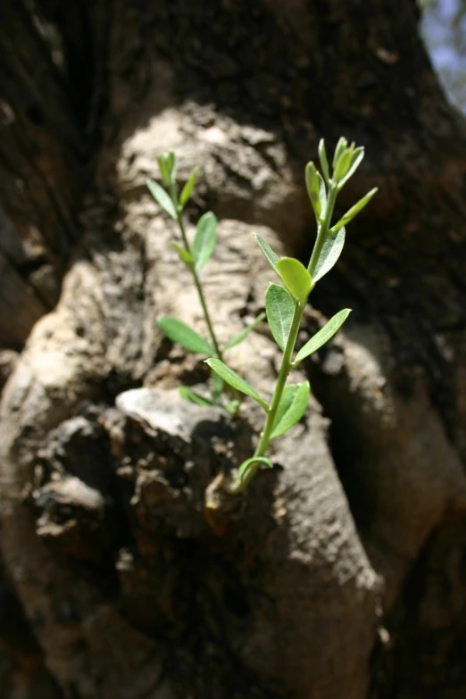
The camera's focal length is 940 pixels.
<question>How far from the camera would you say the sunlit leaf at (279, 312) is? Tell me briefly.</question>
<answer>Around 26.3 cm.</answer>
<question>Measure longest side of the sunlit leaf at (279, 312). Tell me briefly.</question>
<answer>1.9 cm or so.</answer>
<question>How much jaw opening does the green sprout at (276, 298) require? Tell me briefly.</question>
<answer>That'd be about 4.4 cm.</answer>
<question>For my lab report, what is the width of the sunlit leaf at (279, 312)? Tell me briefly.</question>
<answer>Looks like 0.8 cm.</answer>
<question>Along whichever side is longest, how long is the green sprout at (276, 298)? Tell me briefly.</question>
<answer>Around 10.3 cm, longest side.</answer>
